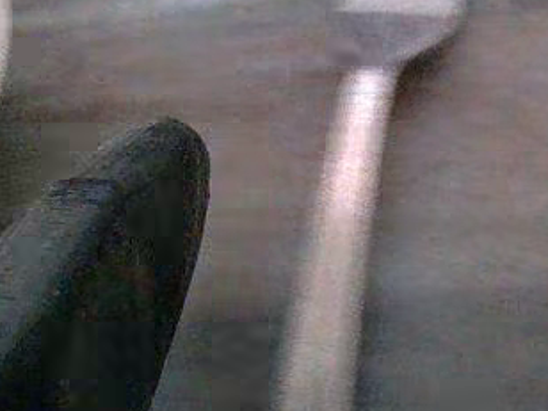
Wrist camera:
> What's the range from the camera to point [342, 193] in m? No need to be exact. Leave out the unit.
0.11
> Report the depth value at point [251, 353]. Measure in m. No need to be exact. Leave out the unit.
0.10
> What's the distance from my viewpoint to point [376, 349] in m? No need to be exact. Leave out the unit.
0.09
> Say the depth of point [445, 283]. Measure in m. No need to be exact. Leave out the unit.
0.10
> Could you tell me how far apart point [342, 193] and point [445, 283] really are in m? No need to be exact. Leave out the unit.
0.02
